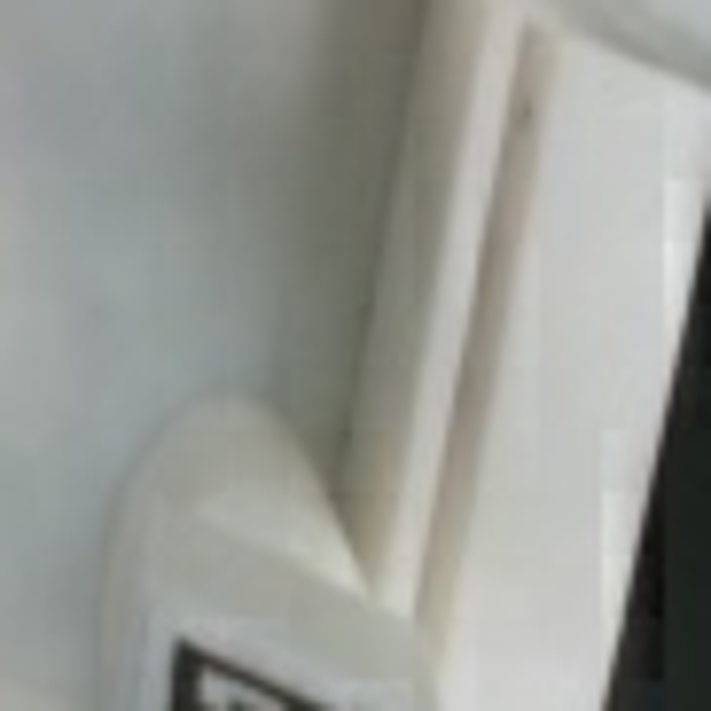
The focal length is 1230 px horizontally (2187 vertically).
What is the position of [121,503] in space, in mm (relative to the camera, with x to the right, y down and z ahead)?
(-31, 11, 163)

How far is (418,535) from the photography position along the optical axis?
147 mm

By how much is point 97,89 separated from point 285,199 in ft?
0.085

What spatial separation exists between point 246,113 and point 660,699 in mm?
79

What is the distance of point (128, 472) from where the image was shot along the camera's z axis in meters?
0.163

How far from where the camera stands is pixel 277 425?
0.166 metres

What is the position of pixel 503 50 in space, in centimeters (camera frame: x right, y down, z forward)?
(1.6, -1.9, 14.1)

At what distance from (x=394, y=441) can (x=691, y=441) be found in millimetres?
53

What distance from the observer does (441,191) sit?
147 mm

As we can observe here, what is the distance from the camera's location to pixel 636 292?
147mm

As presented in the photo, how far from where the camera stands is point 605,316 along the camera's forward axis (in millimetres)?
147

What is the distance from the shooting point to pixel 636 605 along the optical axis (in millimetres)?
183

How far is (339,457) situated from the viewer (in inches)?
6.68

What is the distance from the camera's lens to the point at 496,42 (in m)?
0.140

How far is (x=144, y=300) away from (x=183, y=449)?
0.012 meters

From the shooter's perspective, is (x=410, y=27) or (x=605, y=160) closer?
(x=605, y=160)

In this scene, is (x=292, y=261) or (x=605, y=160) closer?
(x=605, y=160)

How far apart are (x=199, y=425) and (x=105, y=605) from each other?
0.062ft

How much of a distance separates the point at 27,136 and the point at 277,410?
0.128 feet

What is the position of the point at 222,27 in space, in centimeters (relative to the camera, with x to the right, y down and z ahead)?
(-1.7, -2.4, 15.9)
